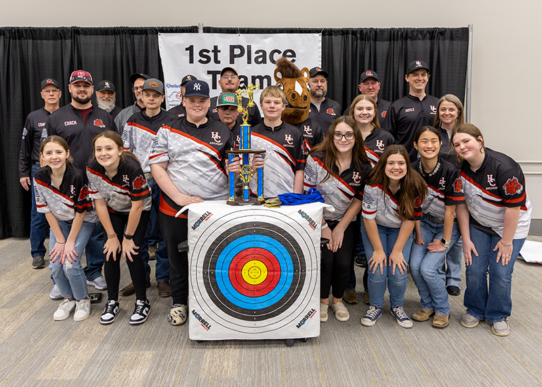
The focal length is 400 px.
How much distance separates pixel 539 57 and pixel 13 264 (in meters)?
5.34

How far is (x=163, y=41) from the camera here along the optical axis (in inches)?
149

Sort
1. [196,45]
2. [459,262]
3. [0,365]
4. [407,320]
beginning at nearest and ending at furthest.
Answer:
[0,365] → [407,320] → [459,262] → [196,45]

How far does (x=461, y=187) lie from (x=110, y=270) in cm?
205

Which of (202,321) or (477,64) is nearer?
(202,321)

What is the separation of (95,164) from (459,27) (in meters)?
3.64

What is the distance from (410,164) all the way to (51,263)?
7.22ft

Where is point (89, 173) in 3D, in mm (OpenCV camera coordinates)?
(-1044, -117, 2287)

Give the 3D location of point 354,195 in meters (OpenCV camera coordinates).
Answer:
(0.47, 0.01, 2.24)

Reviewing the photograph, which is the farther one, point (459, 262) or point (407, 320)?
point (459, 262)

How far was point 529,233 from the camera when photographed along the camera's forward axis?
13.0 ft

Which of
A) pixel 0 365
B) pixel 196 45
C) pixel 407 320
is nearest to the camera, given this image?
pixel 0 365

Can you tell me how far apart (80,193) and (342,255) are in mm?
1565

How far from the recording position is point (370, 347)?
2045 millimetres

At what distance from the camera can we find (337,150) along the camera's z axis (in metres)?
2.22

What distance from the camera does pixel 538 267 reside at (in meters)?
3.21

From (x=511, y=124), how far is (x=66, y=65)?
4.56 meters

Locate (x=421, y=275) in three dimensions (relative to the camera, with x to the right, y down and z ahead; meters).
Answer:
(0.86, 0.47, 2.26)

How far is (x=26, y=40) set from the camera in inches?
151

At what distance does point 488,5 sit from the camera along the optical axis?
401 centimetres

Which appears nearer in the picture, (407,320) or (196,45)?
(407,320)

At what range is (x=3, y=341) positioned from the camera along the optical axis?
211 cm

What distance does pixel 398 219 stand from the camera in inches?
86.4
